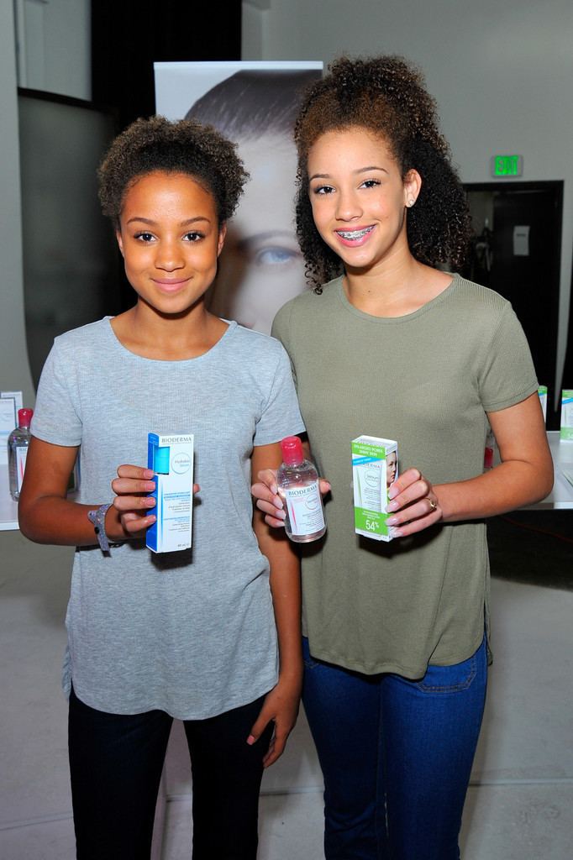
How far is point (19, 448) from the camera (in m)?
2.241
